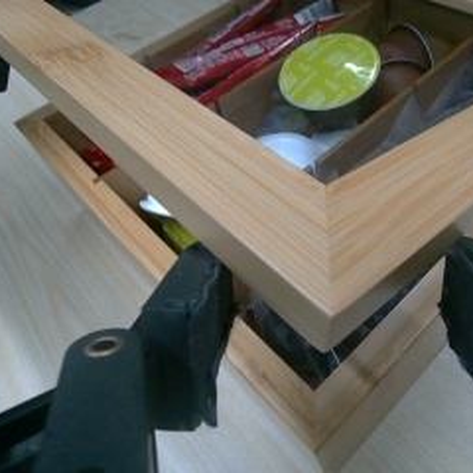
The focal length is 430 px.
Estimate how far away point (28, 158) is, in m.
0.326
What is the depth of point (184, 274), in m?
0.080
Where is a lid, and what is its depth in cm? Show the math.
Location: (332, 67)
Edge pixels: (280, 71), (377, 71)
Size in pixels = 377 − 280 = 97 px
Physical size ≈ 5.2 cm
Distance from the camera = focal length × physical size / size in pixels = 430 × 5.2 / 97 = 23.1 cm
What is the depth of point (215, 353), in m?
0.081
